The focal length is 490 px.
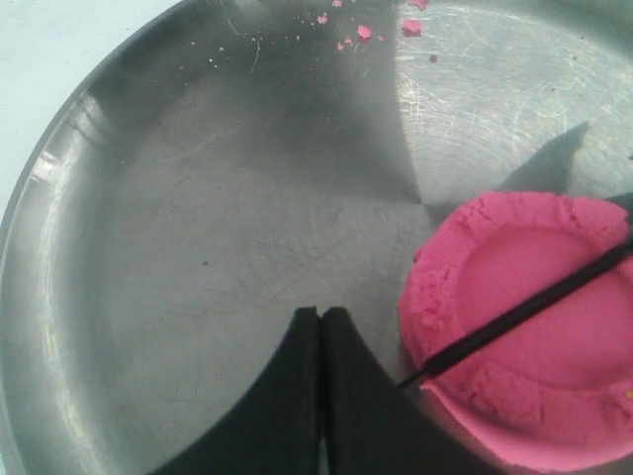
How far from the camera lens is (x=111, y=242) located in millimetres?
162

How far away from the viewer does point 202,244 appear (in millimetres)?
161

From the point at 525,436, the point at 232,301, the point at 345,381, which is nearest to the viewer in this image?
the point at 345,381

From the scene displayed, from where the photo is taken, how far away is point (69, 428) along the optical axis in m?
0.12

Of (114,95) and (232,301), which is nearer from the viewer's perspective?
(232,301)

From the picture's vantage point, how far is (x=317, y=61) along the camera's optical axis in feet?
0.65

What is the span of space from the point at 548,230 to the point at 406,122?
6.9cm

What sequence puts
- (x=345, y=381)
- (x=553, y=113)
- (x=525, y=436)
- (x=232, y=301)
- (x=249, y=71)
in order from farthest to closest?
1. (x=249, y=71)
2. (x=553, y=113)
3. (x=232, y=301)
4. (x=525, y=436)
5. (x=345, y=381)

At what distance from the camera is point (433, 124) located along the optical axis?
179 millimetres

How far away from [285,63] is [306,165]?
5.1cm

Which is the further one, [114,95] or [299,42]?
[299,42]

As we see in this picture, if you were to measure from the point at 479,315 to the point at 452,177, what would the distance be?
56 mm

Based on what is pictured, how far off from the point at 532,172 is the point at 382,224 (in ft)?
0.18

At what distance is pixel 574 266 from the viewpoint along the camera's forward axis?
5.05 inches

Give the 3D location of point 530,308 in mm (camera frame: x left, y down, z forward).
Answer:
(-55, 24, 124)

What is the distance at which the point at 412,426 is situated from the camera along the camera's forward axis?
2.75 inches

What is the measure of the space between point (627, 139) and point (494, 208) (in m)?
0.07

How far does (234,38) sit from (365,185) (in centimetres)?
9.0

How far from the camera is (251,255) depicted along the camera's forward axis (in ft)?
0.52

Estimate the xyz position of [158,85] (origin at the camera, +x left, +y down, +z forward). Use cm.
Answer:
(6.1, -5.1, 19.2)

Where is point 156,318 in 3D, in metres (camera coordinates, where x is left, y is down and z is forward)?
(0.048, 0.031, 0.148)

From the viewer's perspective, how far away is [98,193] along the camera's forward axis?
0.17 meters

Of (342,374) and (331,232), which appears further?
(331,232)
